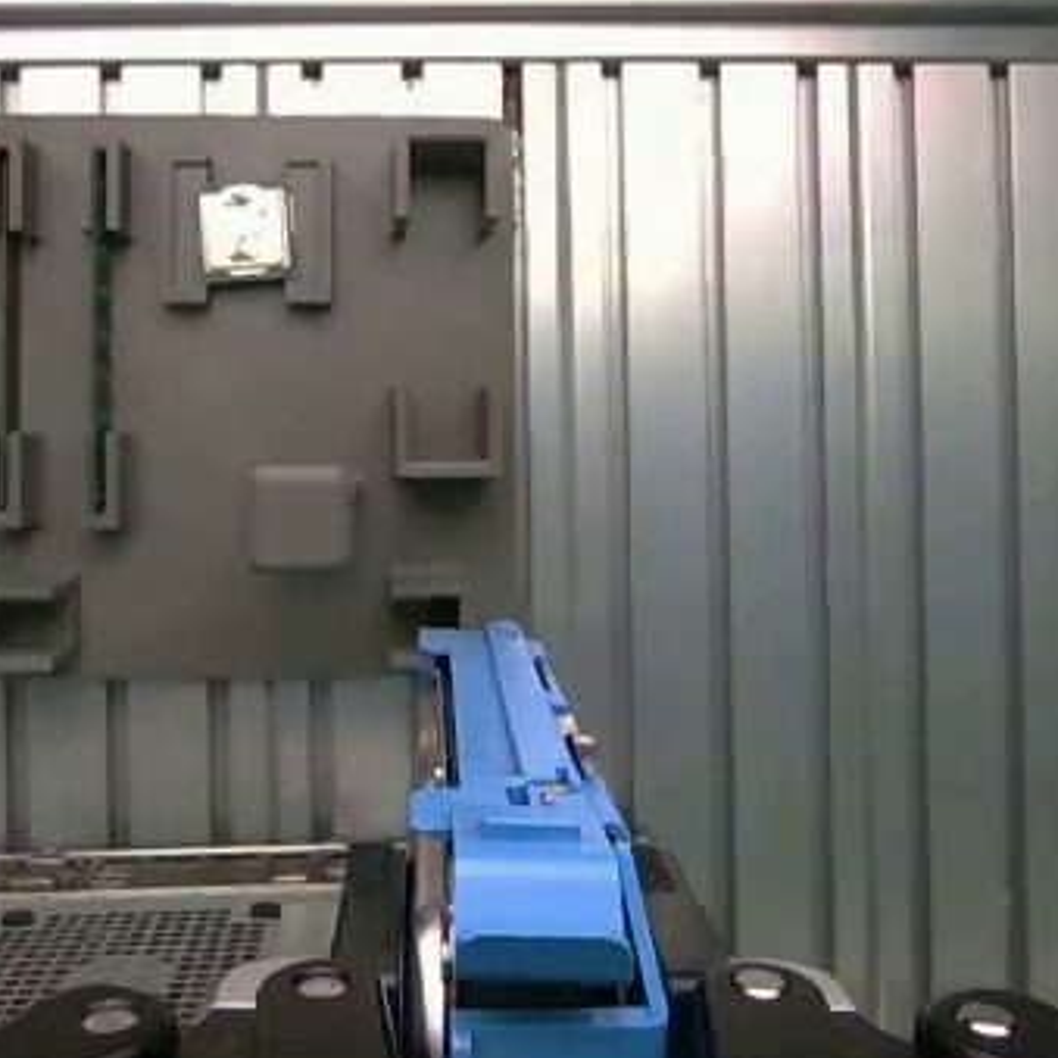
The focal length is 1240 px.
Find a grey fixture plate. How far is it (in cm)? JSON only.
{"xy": [254, 388], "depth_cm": 47.9}
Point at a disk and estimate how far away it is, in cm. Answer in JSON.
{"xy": [510, 816], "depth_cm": 13.8}
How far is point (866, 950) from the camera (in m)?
0.493
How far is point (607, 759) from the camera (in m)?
0.491
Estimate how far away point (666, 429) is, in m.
0.494
